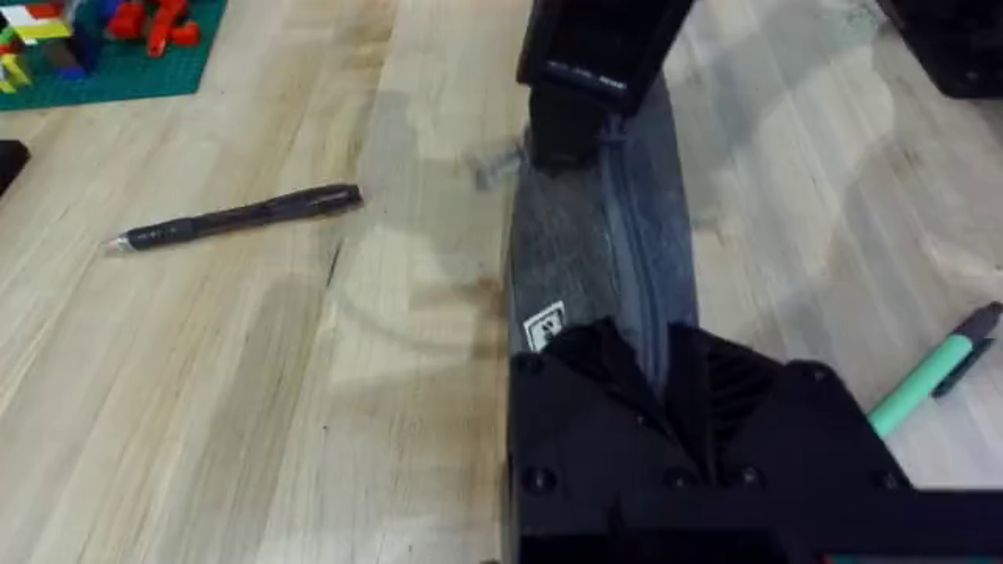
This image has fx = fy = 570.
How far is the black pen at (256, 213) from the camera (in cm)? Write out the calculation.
True size: about 14.9 cm
Endpoints: (102, 244), (360, 193)
Apparent size = sqrt((360 - 102)^2 + (244 - 193)^2) = 263 px
Distance from the camera = focal length * true size / apparent size = 570 * 14.9 / 263 = 32.3 cm
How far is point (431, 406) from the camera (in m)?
0.259
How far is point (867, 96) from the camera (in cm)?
38.1
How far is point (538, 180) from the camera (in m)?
0.242
